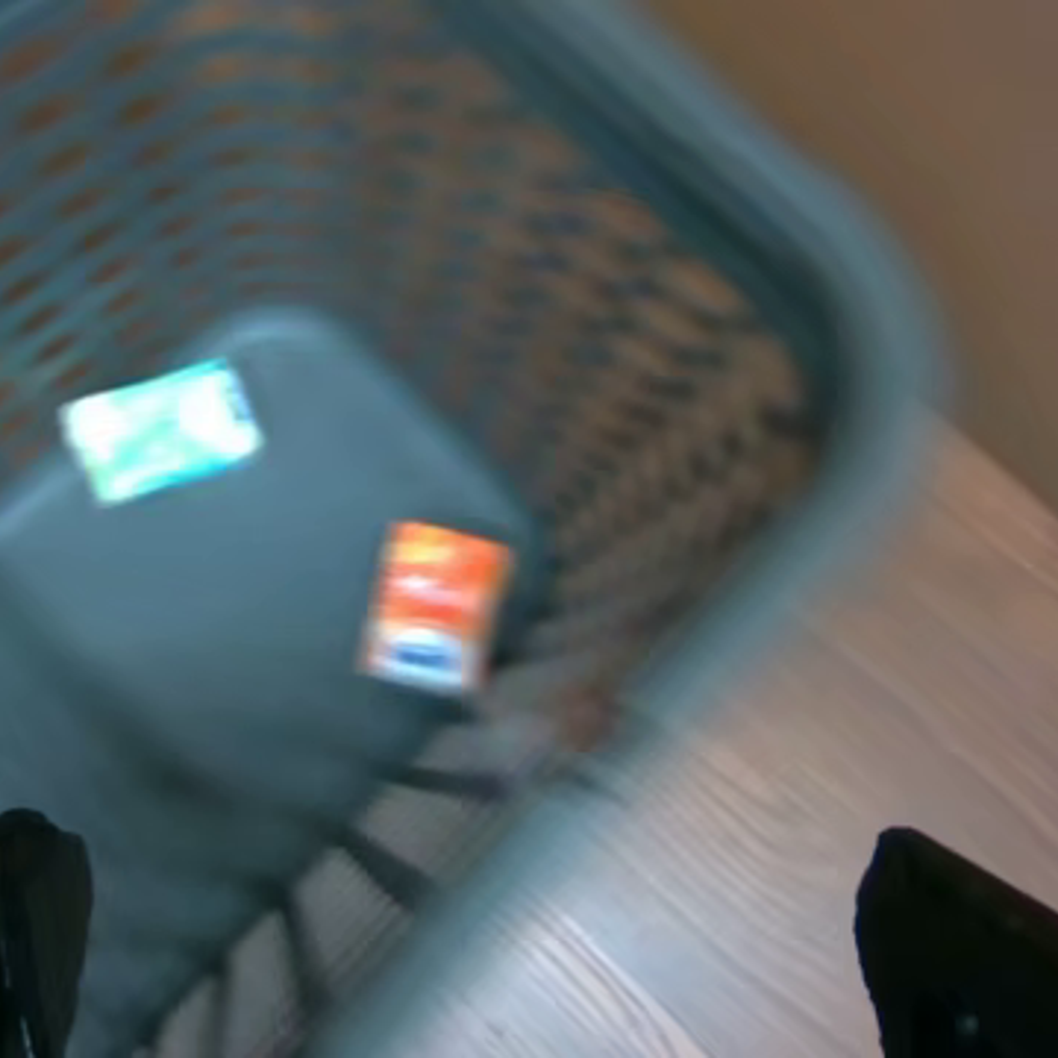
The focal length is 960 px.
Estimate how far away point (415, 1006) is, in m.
0.20
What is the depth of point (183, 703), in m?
0.45
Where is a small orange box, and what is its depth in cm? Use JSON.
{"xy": [445, 571], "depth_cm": 45.8}
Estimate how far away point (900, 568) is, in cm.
55.7
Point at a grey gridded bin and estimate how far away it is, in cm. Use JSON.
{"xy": [562, 318], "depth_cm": 37.1}
